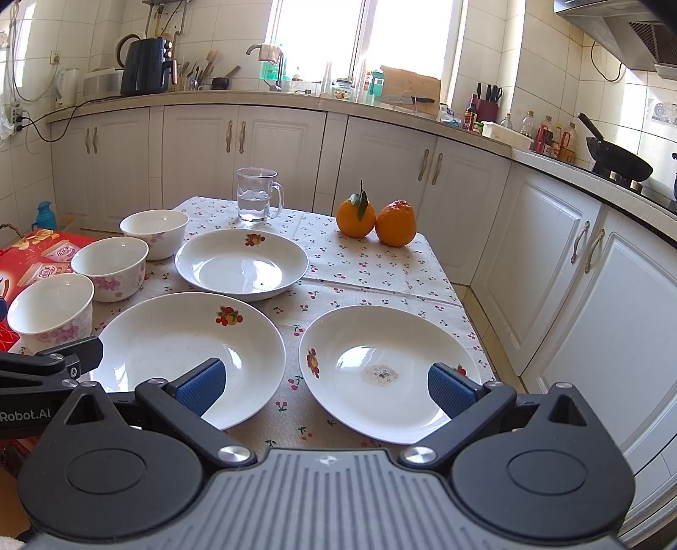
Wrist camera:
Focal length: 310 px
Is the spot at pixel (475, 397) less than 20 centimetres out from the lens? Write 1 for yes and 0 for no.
1
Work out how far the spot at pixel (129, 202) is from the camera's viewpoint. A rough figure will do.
Roughly 135 centimetres
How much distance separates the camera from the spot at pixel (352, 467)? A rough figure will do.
Roughly 5 centimetres
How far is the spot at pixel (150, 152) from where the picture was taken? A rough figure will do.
Roughly 121 centimetres
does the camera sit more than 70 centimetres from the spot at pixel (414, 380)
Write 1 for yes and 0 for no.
0
